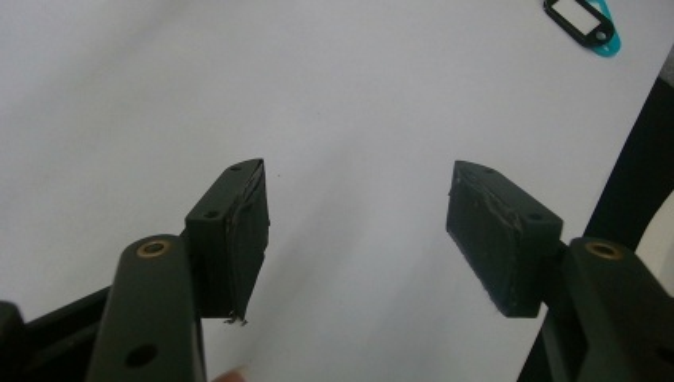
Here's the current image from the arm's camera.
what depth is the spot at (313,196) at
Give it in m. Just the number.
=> 0.160
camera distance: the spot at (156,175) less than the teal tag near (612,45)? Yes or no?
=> Yes
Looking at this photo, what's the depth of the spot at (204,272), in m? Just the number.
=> 0.077
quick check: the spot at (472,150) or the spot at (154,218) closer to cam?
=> spot at (154,218)
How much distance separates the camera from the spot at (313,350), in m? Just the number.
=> 0.140
